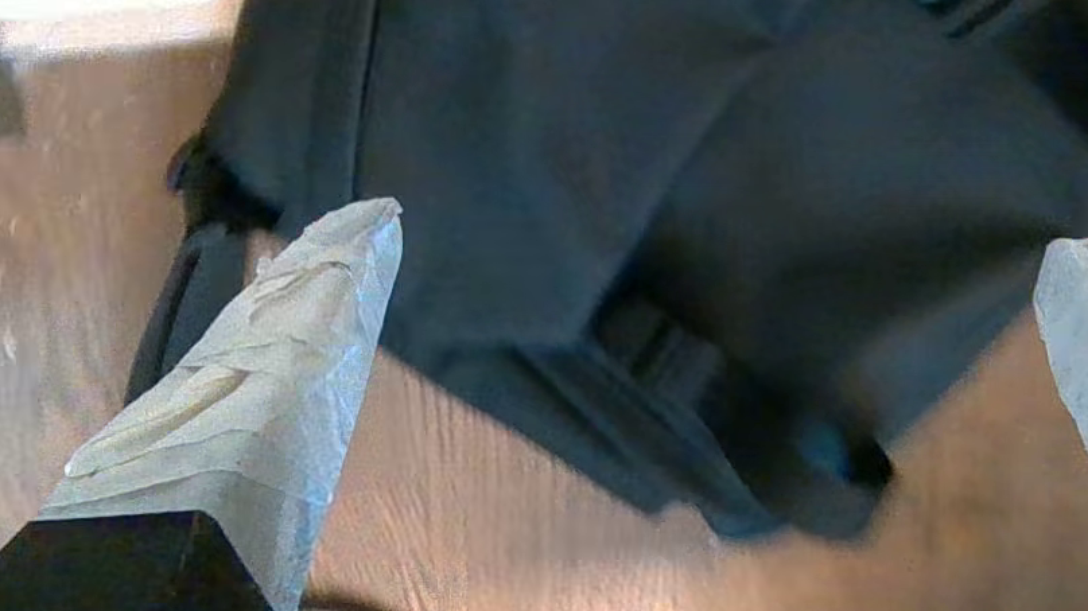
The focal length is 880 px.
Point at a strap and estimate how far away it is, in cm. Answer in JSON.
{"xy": [811, 466], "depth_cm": 32.1}
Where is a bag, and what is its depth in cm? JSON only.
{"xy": [752, 49], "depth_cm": 29.3}
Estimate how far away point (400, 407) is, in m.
0.428
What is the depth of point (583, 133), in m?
0.303
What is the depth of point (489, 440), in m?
0.436
